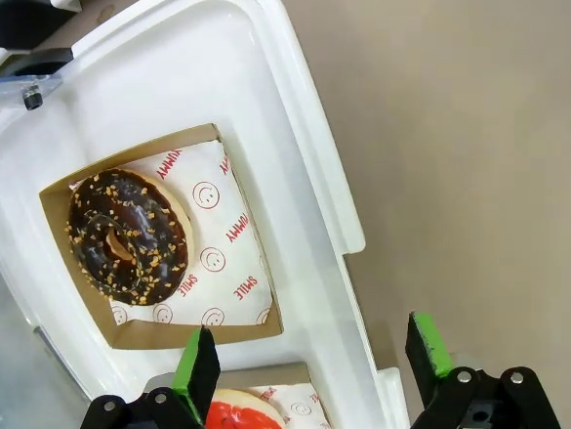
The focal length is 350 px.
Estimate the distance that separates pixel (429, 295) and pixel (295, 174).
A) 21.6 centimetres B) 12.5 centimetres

B)

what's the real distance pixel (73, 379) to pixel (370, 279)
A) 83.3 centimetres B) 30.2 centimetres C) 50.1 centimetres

B)

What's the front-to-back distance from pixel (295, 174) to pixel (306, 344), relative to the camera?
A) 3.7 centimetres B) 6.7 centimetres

A)

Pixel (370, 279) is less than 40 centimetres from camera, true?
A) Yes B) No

A)

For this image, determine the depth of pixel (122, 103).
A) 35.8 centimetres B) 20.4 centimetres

B)

